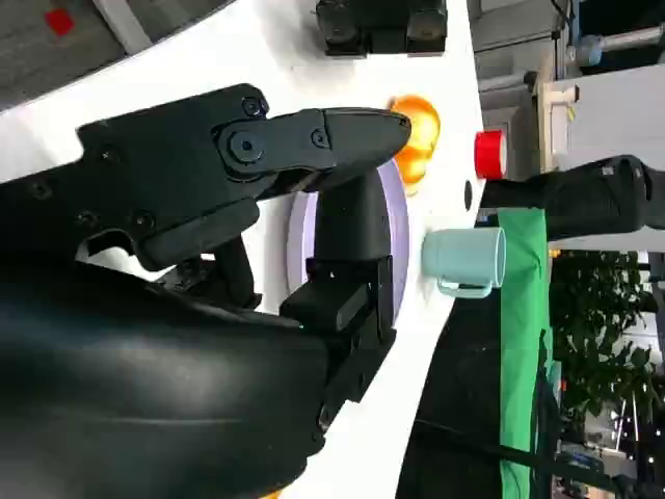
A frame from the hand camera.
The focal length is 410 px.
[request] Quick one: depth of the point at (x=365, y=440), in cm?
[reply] The camera is 41.6 cm from the point at (x=365, y=440).
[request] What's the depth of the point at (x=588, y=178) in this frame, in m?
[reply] Approximately 1.251 m.
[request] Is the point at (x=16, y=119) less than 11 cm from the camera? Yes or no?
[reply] No.
